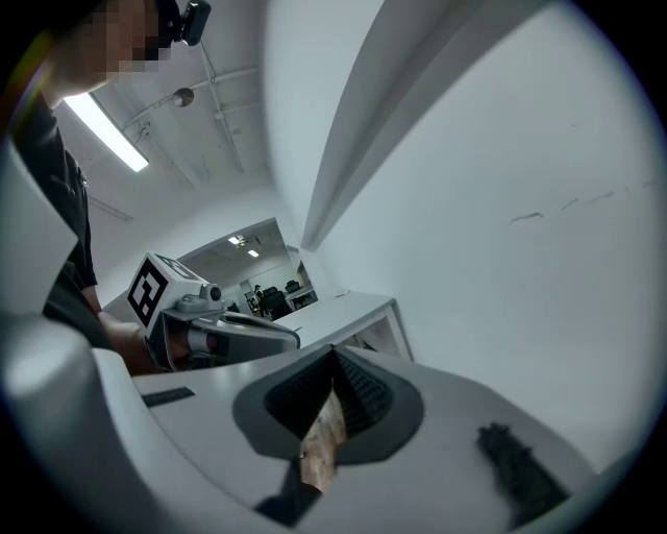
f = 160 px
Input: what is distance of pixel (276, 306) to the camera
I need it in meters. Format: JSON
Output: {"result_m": 3.094}
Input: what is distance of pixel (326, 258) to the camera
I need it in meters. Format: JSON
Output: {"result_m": 1.829}
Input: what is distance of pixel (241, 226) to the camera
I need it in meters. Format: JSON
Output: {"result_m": 2.228}
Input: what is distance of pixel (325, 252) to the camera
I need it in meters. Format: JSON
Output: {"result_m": 1.761}
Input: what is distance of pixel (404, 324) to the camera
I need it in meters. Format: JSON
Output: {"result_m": 0.838}
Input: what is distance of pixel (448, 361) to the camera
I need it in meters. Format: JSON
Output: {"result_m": 0.576}
